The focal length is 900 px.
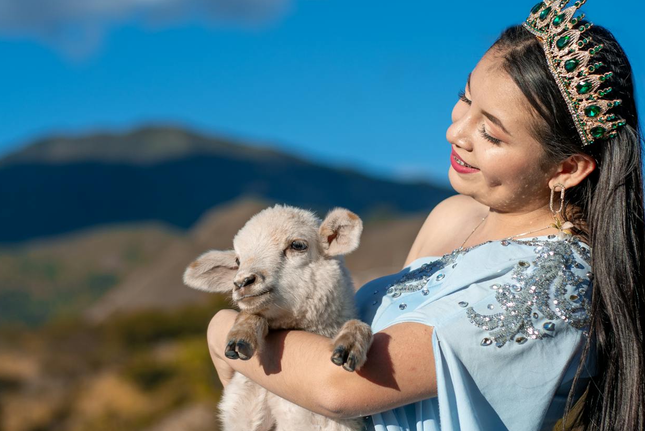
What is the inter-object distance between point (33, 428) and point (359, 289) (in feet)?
120

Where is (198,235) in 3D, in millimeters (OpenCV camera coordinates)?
(-8006, 1269, 59035)

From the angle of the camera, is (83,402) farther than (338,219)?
Yes

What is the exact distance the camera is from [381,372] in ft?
8.65

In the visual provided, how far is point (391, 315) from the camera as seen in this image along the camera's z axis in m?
2.93

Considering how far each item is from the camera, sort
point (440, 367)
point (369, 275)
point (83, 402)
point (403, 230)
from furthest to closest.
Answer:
point (403, 230), point (83, 402), point (369, 275), point (440, 367)

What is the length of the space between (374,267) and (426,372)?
37.3 meters

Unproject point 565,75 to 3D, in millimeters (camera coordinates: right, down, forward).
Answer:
(774, -444, 2838)

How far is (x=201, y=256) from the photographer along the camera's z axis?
126 inches

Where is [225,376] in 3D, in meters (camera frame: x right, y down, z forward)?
(-0.34, 0.57, 3.23)

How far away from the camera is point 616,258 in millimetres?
2810

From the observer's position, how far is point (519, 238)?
9.80 feet

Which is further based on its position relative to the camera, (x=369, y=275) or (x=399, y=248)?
(x=399, y=248)

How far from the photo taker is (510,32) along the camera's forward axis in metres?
3.10

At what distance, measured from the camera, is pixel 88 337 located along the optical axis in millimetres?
48839

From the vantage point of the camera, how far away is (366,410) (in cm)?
265

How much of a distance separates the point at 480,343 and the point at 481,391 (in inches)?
6.3

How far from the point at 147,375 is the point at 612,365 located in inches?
1414

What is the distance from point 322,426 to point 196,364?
32.0m

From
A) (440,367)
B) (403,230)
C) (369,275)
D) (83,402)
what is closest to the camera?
(440,367)

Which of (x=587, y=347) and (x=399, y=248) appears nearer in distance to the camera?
(x=587, y=347)

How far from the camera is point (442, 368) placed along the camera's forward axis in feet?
8.70

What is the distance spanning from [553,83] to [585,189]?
1.37 feet
